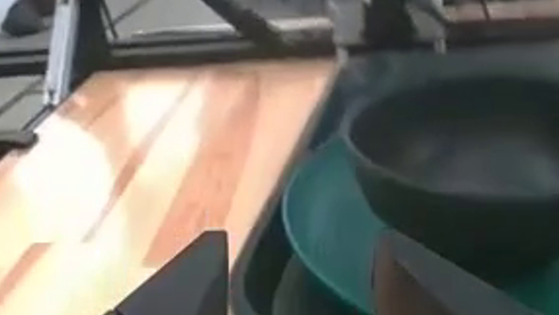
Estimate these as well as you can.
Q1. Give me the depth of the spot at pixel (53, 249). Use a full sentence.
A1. The range from the camera to the spot at pixel (53, 249) is 42.4 cm.

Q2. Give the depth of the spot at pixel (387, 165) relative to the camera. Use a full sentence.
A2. The estimated depth of the spot at pixel (387, 165) from the camera is 42.8 cm.

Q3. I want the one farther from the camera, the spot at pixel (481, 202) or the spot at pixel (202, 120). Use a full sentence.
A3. Of the spot at pixel (481, 202) and the spot at pixel (202, 120), the more remote from the camera is the spot at pixel (202, 120).

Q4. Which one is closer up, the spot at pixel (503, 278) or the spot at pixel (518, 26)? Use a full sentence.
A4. Between the spot at pixel (518, 26) and the spot at pixel (503, 278), the nearer to the camera turns out to be the spot at pixel (503, 278).

